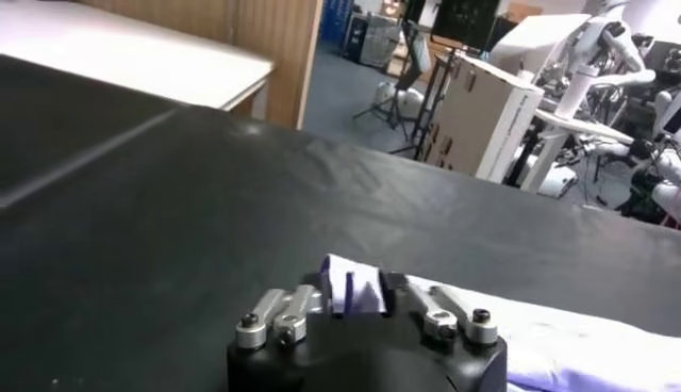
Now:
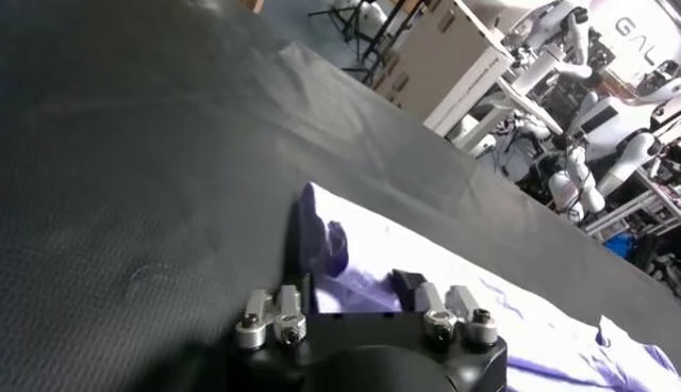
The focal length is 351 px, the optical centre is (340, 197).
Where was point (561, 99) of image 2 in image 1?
[640, 109]
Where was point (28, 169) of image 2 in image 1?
[142, 254]
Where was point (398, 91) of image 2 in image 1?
[445, 154]
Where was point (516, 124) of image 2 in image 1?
[586, 148]
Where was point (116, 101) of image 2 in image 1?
[191, 206]
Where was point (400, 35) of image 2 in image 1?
[436, 107]
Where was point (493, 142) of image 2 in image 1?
[572, 174]
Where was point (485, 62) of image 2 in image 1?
[515, 102]
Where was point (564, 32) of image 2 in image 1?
[606, 49]
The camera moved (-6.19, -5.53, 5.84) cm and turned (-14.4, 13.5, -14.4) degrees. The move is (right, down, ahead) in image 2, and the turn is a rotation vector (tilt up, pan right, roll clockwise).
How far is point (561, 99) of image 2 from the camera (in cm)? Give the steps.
Match in image 1: (640, 109)
Lens distortion: small
Without the rotation = (640, 109) rotated by (14.4, -13.5, 14.4) degrees = (554, 94)
Disparity in x = 554 - 561 = -7 px, too small to triangulate
Depth by eye: about 440.6 cm
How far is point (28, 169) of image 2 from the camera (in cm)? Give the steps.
Match in image 1: (142, 254)
Lens distortion: small
Without the rotation = (142, 254) rotated by (14.4, -13.5, 14.4) degrees = (13, 95)
Disparity in y = 95 - 169 = -74 px
Pixels from centre = 95 - 197 = -102 px
Depth = (focal length * move down - pixels from centre * move ahead) / disparity = (351 * (-5.53) - (-102) * 5.84) / (-74) = (-1941.03 - (-595.68)) / (-74) = -1345.35 / (-74) = 18.2 cm
